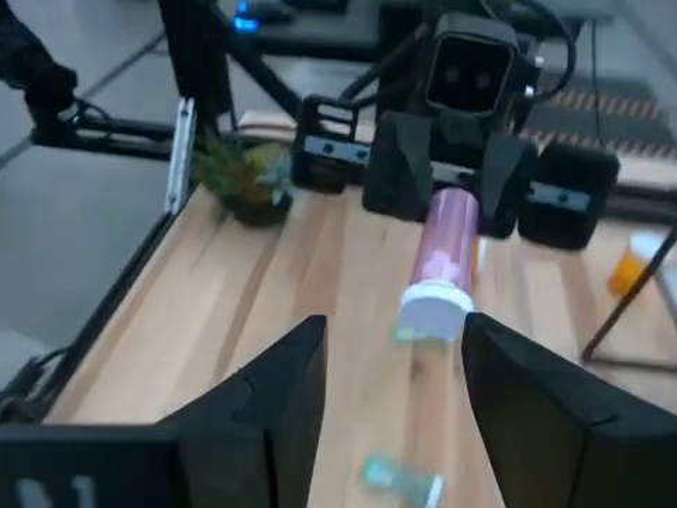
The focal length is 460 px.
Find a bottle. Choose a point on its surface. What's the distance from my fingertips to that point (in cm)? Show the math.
Where the fingertips would meet: pixel (397, 335), depth ≈ 10.9 cm
Bottle: pixel (447, 242), depth ≈ 17.6 cm
Forward = object depth - fingertip depth = 17.6 - 10.9 = 6.7 cm
Right of the fingertips ≈ 2.6 cm
Down from the fingertips ≈ -2.4 cm
Distance = sqrt(forward^2 + right^2 + down^2) = sqrt(6.7^2 + 2.6^2 + (-2.4)^2) = 7.6 cm
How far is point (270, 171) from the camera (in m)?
0.531
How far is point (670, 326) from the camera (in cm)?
51.2
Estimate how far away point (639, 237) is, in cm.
51.8
